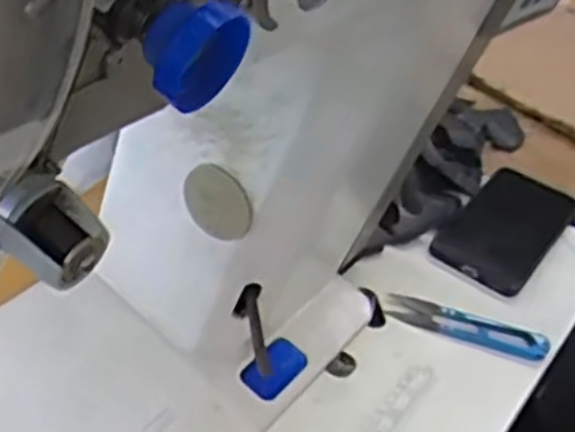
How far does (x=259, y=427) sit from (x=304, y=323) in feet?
0.433

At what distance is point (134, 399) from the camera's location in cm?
52.1

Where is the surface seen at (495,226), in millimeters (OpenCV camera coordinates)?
(193, 9, 806)

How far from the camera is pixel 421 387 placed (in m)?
0.610

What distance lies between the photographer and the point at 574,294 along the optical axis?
0.743 metres

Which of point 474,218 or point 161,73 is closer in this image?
point 161,73

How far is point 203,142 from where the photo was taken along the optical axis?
45.8 cm

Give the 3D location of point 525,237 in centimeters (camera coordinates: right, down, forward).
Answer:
(21.8, 1.9, 80.6)

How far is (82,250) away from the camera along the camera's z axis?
0.603 feet

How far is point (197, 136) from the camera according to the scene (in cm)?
45.7

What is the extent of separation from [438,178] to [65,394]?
46.4 centimetres

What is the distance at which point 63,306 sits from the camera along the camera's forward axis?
528 millimetres

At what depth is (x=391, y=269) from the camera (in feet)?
2.315

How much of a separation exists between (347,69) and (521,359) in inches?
13.86

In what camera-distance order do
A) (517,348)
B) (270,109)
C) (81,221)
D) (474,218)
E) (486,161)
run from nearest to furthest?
(81,221) → (270,109) → (517,348) → (474,218) → (486,161)

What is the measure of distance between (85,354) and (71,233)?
1.170 feet

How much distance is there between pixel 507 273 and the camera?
2.423 ft

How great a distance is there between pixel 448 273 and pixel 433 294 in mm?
39

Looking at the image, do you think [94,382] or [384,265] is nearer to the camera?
[94,382]

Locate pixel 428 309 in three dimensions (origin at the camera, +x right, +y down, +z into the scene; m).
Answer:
(0.110, 0.073, 0.677)

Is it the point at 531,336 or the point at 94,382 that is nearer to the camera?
the point at 94,382

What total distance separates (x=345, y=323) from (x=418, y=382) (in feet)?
0.268

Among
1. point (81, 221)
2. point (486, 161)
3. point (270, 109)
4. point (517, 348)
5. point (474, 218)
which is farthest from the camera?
point (486, 161)
